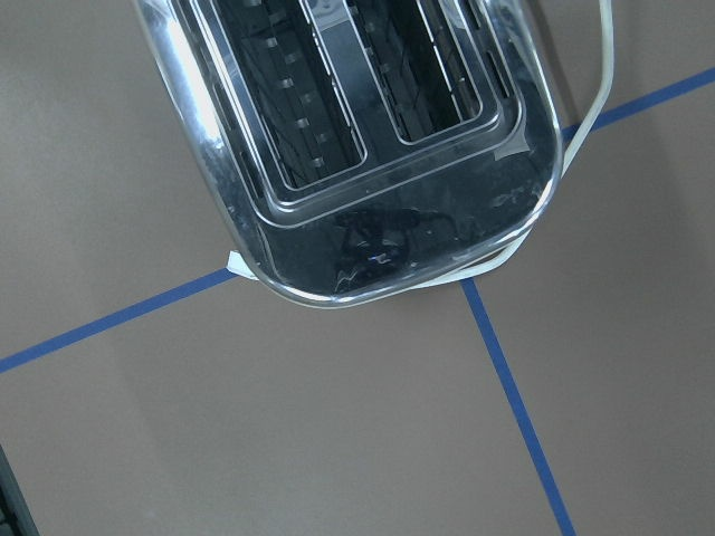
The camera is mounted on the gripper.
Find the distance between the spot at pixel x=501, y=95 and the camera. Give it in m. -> roughly 0.223 m
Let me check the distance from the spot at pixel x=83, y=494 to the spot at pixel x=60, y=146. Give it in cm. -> roughly 28.1 cm
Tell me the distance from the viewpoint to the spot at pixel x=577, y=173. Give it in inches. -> roughly 15.7 in
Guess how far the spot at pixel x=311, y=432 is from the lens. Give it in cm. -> roughly 41.3 cm
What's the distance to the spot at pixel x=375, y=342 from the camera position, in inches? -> roughly 16.1 in
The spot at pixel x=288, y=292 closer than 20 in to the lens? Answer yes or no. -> yes
